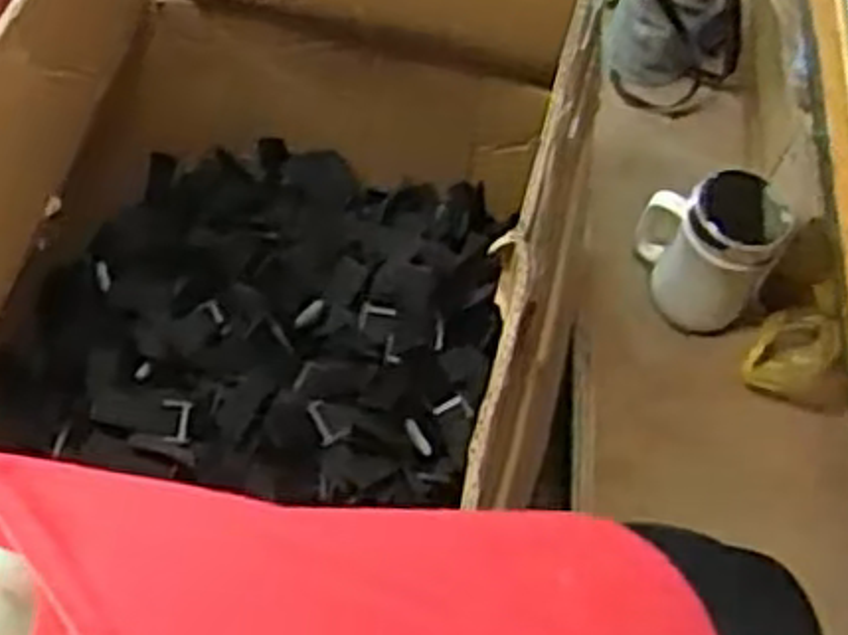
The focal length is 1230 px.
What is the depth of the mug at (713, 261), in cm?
99.1
